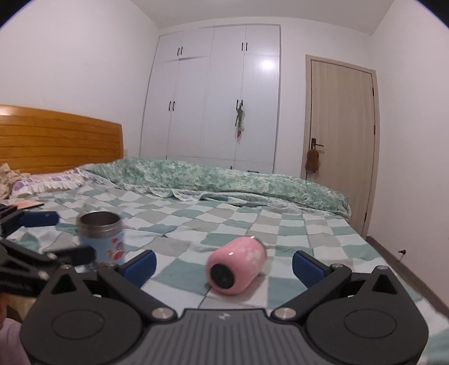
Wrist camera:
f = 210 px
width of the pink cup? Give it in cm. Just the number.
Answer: 7.8
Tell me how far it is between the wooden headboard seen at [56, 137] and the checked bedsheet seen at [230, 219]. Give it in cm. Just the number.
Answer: 155.8
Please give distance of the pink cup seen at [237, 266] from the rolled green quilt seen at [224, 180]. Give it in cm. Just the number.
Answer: 87.1
